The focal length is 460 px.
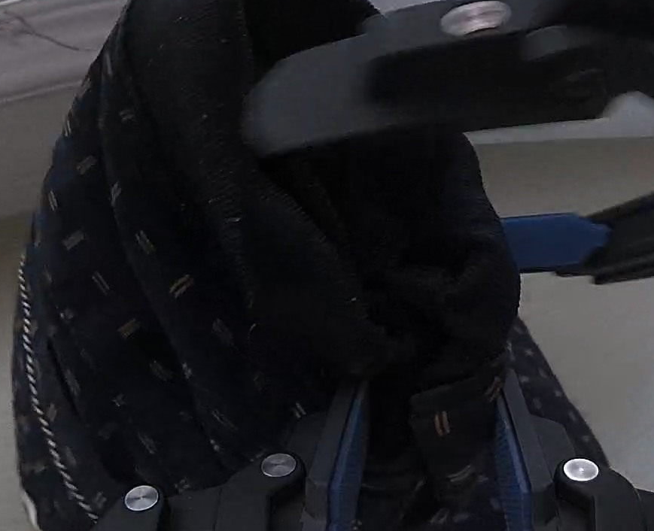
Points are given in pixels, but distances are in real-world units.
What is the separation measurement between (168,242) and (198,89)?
4.1 centimetres

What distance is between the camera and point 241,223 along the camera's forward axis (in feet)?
0.325

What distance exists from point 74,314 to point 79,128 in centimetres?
6.1

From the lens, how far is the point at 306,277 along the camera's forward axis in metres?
0.100

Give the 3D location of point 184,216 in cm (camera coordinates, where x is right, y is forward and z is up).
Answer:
(-3.7, 11.5, 1.2)

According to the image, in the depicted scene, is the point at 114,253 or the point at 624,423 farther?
the point at 624,423

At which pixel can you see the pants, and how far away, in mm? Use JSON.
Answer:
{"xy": [181, 263], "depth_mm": 116}

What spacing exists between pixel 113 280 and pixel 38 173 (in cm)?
28.1

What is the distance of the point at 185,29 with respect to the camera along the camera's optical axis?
0.092m

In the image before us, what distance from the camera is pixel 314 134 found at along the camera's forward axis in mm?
77

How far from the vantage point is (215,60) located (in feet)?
0.296

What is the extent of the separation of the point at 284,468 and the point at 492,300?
0.186 ft

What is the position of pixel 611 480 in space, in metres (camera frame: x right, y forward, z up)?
(0.050, 0.066, -0.041)

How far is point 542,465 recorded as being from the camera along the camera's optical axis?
0.077 meters

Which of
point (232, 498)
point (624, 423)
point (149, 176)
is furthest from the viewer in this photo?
point (624, 423)

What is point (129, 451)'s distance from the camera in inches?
5.93

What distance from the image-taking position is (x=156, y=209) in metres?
0.114

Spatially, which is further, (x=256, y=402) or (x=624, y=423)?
(x=624, y=423)
